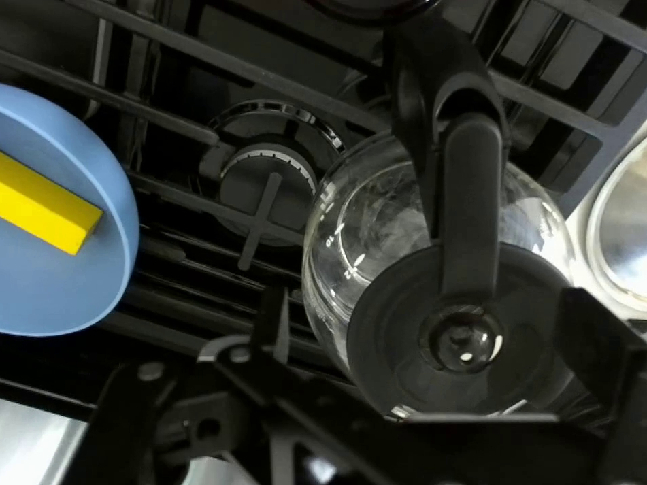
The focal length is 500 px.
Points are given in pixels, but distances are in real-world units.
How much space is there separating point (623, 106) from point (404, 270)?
20.3 centimetres

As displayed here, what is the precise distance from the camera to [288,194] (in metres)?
0.383

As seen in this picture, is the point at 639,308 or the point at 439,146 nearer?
the point at 439,146

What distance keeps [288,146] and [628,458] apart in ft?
1.096

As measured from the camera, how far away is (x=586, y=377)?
0.455 ft

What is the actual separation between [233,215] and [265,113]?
3.19 inches

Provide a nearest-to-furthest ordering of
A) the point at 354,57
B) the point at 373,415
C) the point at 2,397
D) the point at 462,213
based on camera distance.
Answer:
the point at 373,415, the point at 462,213, the point at 354,57, the point at 2,397

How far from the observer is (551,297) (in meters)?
0.192

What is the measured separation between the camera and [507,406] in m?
0.202

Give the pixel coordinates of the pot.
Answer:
(366, 222)

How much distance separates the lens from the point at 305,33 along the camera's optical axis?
337 millimetres

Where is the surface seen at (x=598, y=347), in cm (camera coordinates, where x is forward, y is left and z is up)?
(13.3, -7.4, -2.8)

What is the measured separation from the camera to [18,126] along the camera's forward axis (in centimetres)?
32.0

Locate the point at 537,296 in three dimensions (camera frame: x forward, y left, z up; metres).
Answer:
(0.191, -0.083, -0.021)

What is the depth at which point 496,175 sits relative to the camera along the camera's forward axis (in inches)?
6.85

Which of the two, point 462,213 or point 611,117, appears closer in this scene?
point 462,213

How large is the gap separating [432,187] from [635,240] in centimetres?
27.4

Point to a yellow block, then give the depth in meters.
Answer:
(26,199), 0.325 meters

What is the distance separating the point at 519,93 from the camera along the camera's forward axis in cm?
28.9
